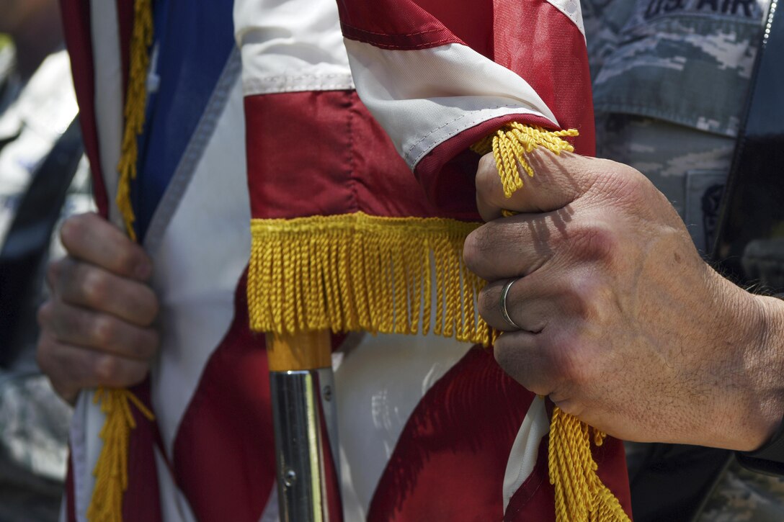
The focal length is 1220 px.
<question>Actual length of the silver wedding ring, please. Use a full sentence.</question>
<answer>The length of the silver wedding ring is about 2.0 cm.</answer>
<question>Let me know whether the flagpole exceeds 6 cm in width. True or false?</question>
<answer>False.</answer>
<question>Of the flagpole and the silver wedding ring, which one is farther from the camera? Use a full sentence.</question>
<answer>Of the silver wedding ring and the flagpole, the one sitting further away is the flagpole.</answer>
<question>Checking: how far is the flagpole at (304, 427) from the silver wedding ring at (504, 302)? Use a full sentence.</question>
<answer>Measured point to point, the flagpole at (304, 427) and the silver wedding ring at (504, 302) are 15.1 cm apart.</answer>
